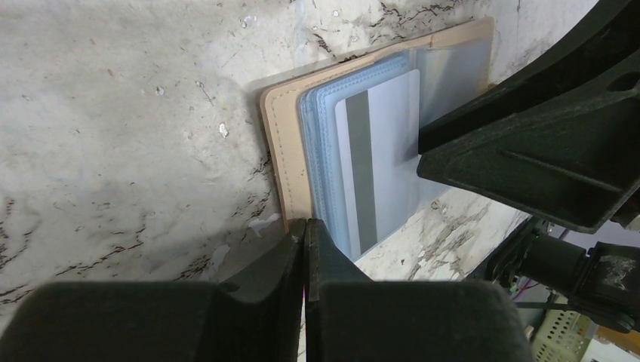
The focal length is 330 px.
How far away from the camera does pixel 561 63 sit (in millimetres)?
145

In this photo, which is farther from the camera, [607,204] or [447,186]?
[447,186]

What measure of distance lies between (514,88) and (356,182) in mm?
87

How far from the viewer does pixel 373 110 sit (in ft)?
0.487

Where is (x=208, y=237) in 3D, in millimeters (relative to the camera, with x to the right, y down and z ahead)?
(-43, 20, 124)

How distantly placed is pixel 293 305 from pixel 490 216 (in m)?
0.291

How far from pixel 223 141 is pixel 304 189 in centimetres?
4.1

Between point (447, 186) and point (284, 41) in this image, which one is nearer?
point (284, 41)

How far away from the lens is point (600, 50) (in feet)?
0.456

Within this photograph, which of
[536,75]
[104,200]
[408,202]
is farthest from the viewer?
[408,202]

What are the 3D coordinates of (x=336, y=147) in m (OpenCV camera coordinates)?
(0.006, -0.016, 0.139)

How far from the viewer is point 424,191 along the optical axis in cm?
20.1

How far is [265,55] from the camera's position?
115 millimetres

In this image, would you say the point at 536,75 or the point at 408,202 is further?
the point at 408,202

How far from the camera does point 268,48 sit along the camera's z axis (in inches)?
4.52

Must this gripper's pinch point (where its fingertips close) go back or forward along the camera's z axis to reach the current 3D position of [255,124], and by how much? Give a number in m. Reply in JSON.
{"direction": "back", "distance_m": 0.028}

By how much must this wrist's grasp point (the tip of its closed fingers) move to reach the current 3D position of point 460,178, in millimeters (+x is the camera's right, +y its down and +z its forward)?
(72, -22, 6)

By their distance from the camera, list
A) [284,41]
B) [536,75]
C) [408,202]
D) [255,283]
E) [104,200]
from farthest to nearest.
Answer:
[408,202], [536,75], [284,41], [104,200], [255,283]

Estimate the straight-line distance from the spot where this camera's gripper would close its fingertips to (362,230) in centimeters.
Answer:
3.4

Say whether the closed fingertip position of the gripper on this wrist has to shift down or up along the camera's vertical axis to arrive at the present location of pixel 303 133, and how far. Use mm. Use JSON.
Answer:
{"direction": "up", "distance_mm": 39}

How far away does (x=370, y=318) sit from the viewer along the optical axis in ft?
0.104

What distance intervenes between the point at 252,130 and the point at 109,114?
46mm

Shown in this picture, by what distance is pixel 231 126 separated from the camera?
11.5 centimetres

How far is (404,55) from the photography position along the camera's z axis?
6.17 inches

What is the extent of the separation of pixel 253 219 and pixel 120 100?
0.211ft

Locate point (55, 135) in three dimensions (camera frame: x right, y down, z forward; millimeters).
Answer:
(-70, -13, 84)

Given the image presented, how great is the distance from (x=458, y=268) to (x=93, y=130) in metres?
0.313
